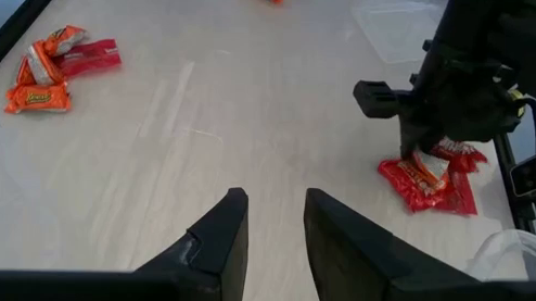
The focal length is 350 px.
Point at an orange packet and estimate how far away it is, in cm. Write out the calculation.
Position in the image: (47, 98)
Edges: (8, 99), (68, 97)
Span in pixels = √((68 − 8)² + (99 − 97)²) = 60 px
True span ≈ 7.4 cm
Distance from the camera = focal length × true span / span in pixels = 350 × 7.4 / 60 = 43.2 cm
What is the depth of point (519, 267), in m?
0.41
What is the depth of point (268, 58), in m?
0.55
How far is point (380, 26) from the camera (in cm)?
62.6
